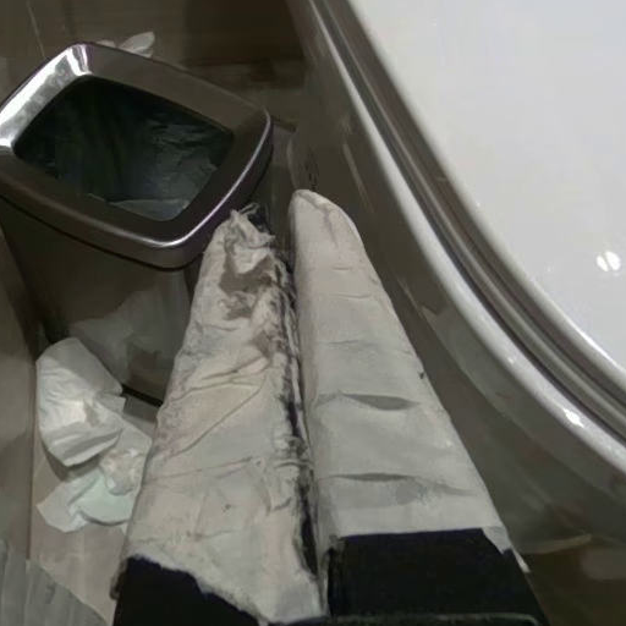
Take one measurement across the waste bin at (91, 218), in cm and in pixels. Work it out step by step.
True size ≈ 28.0 cm
Opposite edges: (44, 323), (162, 64)
Size in pixels = √((162 − 44)² + (323 − 64)²) = 285 px
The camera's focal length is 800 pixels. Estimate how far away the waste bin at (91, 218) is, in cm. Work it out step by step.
Depth = focal length × true size ÷ size in pixels = 800 × 28.0 ÷ 285 = 78.6 cm
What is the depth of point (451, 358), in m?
0.437
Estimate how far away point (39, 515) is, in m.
0.777
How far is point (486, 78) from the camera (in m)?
0.443
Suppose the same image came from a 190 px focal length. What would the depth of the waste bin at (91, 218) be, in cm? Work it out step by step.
Depth = focal length × true size ÷ size in pixels = 190 × 28.0 ÷ 285 = 18.7 cm
